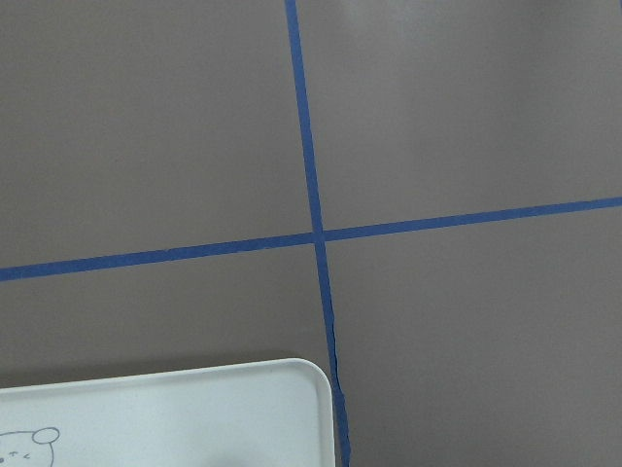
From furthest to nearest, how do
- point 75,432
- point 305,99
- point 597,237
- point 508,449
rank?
1. point 597,237
2. point 508,449
3. point 305,99
4. point 75,432

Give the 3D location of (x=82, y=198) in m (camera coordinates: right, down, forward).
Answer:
(-0.186, -0.030, 0.365)

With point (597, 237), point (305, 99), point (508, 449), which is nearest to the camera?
point (305, 99)

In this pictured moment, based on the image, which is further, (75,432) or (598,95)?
(598,95)

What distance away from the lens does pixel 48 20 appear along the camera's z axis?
367 millimetres

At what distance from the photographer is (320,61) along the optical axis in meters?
0.421

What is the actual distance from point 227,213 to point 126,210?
0.269ft

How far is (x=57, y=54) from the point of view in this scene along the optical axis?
36.7 cm

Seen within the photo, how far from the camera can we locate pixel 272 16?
0.413 meters

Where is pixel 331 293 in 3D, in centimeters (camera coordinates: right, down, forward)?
(1.8, 5.2, 41.1)

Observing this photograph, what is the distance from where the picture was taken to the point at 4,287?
348 millimetres

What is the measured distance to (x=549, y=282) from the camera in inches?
18.42

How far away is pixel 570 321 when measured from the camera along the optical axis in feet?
1.546

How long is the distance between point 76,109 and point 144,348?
0.666 feet

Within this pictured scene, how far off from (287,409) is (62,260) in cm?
22.3

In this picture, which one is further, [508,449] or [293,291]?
[508,449]

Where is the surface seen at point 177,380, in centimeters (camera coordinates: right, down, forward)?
(-11.1, 11.9, 37.2)

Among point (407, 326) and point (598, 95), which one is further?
point (598, 95)

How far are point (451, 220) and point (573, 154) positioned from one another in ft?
0.547

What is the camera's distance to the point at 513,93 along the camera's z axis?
18.55 inches

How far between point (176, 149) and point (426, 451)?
14.05 inches

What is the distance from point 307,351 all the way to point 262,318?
50mm

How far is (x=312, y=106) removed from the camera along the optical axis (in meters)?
0.417
